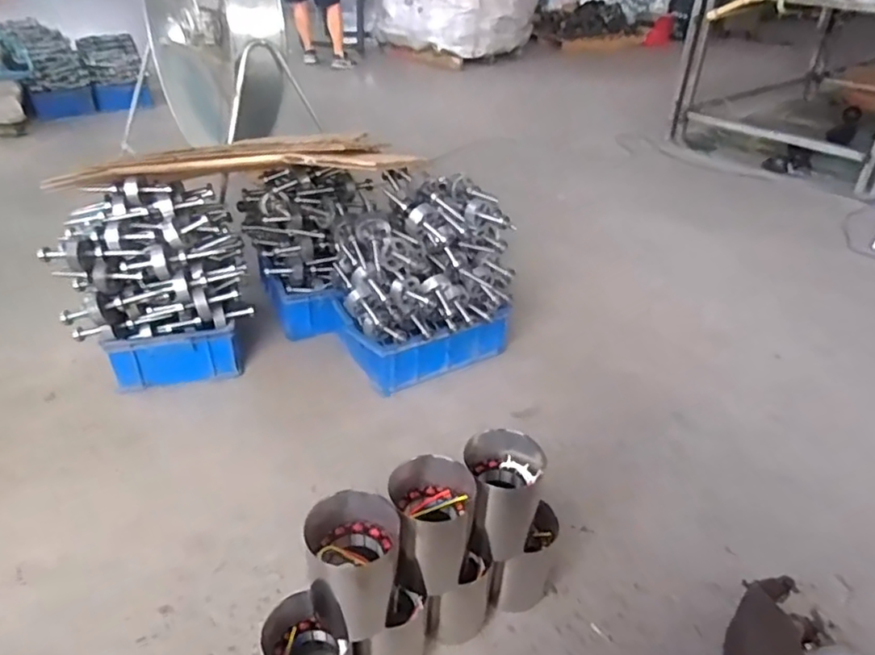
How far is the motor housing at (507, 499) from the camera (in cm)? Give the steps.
Edges: (485, 430), (521, 553)
True size: about 19.7 cm
Apparent size = sqrt((521 - 485)^2 + (553 - 430)^2) = 128 px
Focal length: about 600 px
Distance from the camera = focal length * true size / apparent size = 600 * 19.7 / 128 = 92.3 cm
